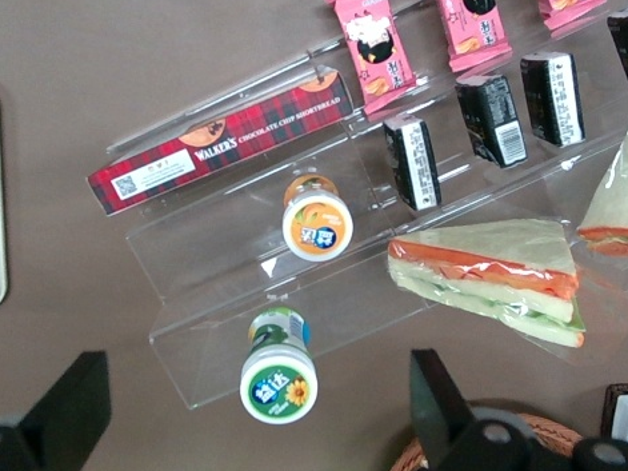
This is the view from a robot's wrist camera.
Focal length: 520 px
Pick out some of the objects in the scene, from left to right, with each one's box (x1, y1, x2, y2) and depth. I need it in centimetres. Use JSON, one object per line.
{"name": "red plaid box", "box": [88, 72, 352, 215], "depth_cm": 43.6}
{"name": "orange label white bottle", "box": [283, 173, 353, 262], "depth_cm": 39.7}
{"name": "small black box", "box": [384, 115, 441, 211], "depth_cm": 41.4}
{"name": "wrapped triangle sandwich", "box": [388, 219, 584, 347], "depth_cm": 34.4}
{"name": "small black box", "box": [456, 76, 527, 167], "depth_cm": 40.9}
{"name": "small black box", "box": [520, 52, 585, 147], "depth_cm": 40.6}

